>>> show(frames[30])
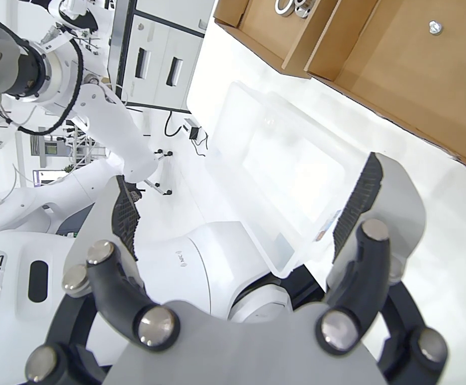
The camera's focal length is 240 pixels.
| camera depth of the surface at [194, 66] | 38.5 in. |
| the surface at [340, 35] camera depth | 11.9 in. |
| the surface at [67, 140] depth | 172.5 in. |
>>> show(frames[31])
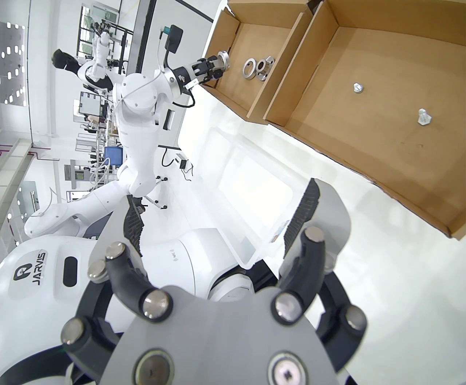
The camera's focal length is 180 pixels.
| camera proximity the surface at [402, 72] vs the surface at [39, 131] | The surface at [402, 72]. |
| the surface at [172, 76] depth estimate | 16.3 in. |
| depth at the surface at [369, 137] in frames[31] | 10.2 in. |
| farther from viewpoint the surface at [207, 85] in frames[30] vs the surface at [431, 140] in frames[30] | The surface at [207, 85] in frames[30]. |
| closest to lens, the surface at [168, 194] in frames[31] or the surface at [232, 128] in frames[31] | The surface at [232, 128] in frames[31]. |
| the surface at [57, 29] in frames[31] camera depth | 145.2 in. |
